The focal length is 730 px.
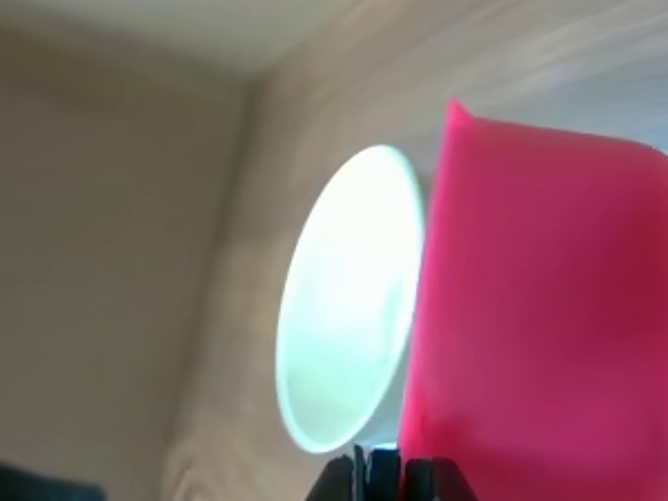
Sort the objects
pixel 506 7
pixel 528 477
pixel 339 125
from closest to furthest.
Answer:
pixel 528 477
pixel 506 7
pixel 339 125

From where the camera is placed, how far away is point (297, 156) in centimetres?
87.3

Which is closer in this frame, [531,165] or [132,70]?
[531,165]

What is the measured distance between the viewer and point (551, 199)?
0.365 feet

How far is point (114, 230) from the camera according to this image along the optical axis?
1095 millimetres

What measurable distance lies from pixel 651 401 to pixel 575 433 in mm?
13

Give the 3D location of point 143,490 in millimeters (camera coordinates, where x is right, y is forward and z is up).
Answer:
(-281, 1120, -359)

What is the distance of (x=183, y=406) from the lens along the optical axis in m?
1.113

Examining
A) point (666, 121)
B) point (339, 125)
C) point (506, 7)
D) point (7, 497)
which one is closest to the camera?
point (666, 121)

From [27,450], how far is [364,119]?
0.708m

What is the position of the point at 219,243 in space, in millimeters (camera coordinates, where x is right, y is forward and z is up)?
(-172, 1132, 11)

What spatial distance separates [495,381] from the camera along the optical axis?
0.102 m

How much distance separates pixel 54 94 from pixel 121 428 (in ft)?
1.623

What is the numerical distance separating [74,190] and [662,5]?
89.7cm

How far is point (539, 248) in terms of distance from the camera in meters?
0.108

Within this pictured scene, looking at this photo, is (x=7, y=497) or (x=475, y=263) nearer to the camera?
(x=475, y=263)

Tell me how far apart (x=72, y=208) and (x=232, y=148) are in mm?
252

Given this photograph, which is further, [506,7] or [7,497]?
[506,7]

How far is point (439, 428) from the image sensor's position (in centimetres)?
10.1

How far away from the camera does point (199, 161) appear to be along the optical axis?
1.139m

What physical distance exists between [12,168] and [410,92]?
2.176ft

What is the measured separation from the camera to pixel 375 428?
1.153ft

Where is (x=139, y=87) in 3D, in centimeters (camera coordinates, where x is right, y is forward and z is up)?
(-28.8, 110.0, 24.4)
